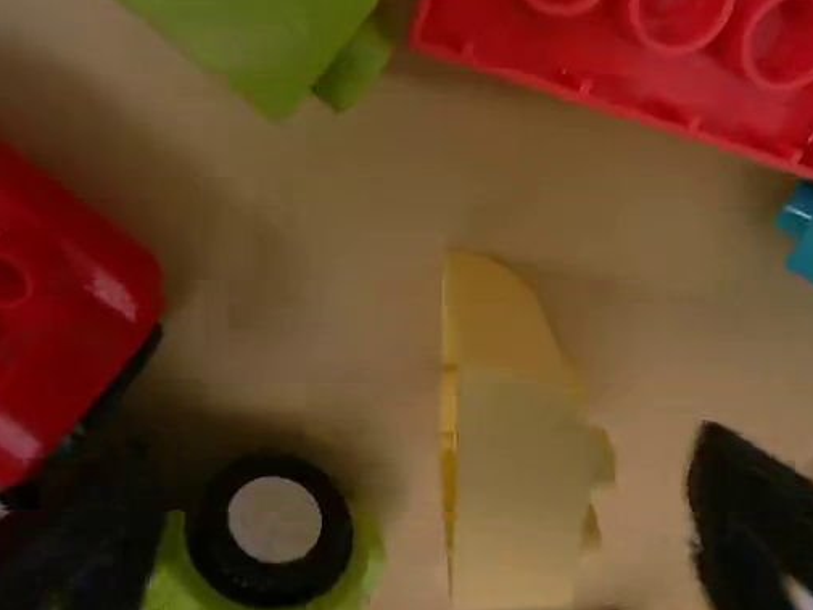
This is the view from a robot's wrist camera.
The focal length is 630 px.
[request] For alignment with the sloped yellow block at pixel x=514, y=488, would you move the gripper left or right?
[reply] right
